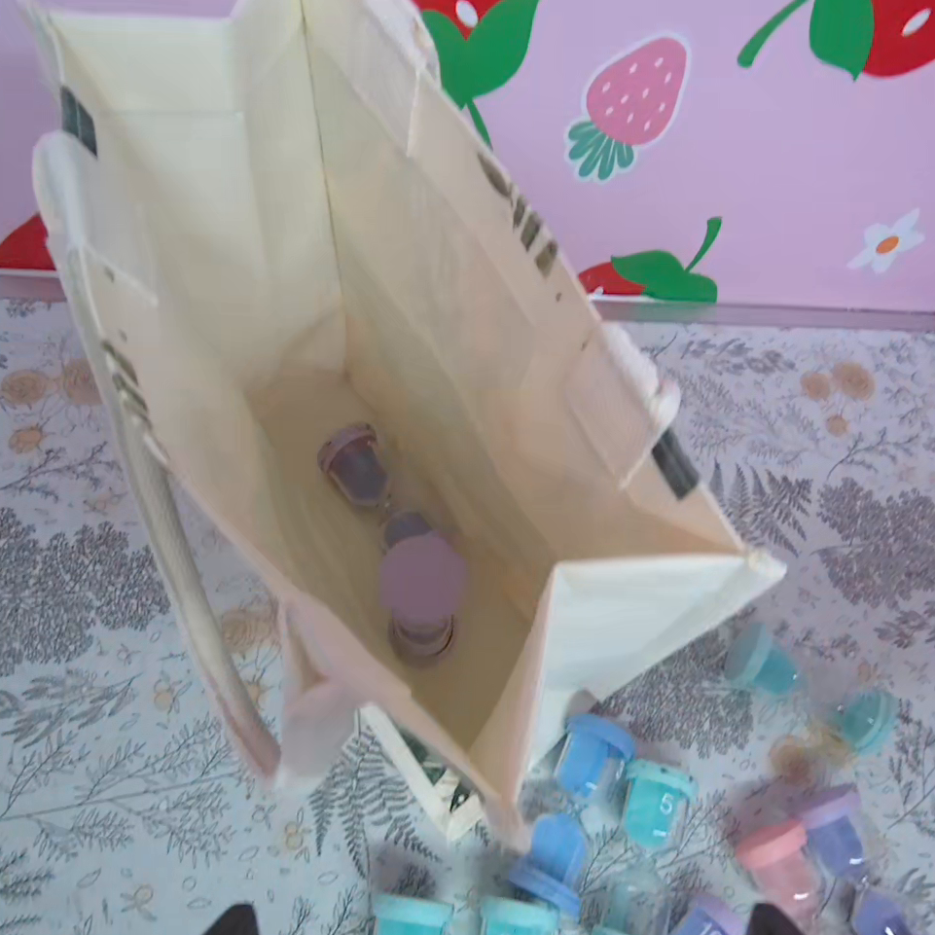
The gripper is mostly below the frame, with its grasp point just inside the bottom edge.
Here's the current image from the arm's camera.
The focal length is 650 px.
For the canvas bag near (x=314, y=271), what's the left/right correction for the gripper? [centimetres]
left by 10.9cm
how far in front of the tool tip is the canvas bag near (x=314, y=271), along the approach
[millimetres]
approx. 331mm
